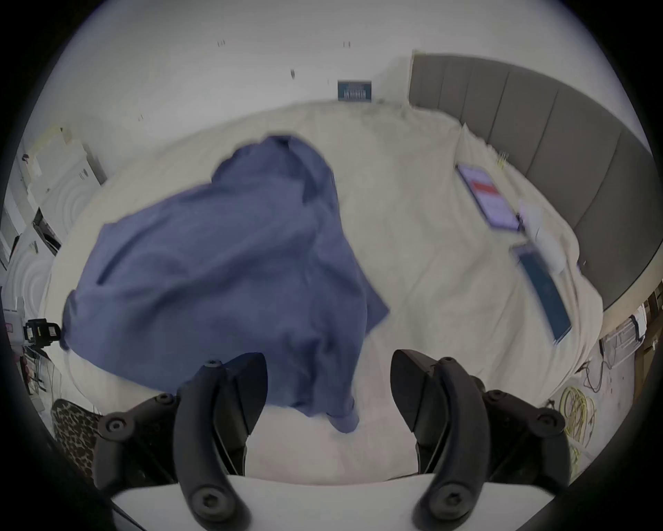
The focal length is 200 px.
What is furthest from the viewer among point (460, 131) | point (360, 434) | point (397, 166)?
point (460, 131)

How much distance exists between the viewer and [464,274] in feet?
0.58

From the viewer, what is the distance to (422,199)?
23.9 cm

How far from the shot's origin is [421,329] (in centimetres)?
15.4

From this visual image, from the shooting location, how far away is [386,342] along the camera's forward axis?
0.15m

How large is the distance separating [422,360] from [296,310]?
12.4cm

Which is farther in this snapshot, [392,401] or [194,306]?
[194,306]

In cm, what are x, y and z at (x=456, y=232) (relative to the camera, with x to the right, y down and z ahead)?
(15.4, -4.2, 20.8)

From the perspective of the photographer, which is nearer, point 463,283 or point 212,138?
point 463,283

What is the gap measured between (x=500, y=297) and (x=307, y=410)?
218mm

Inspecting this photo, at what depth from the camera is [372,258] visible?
194mm

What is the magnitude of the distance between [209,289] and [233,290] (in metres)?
0.03

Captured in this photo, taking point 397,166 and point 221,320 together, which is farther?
point 397,166

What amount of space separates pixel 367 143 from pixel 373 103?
1.672ft

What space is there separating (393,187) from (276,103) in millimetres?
967

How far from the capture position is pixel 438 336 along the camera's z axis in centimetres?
14.9

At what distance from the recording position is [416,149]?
319 mm

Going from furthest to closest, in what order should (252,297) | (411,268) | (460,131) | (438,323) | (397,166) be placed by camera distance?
(460,131), (397,166), (252,297), (411,268), (438,323)

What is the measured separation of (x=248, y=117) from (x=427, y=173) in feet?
2.48

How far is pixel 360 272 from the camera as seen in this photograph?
183mm

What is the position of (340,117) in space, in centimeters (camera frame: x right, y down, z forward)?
(2.5, -42.9, 46.1)

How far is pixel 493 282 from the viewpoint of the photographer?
6.64 inches

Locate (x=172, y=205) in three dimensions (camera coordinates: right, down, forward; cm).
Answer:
(-29.5, -11.3, 27.5)
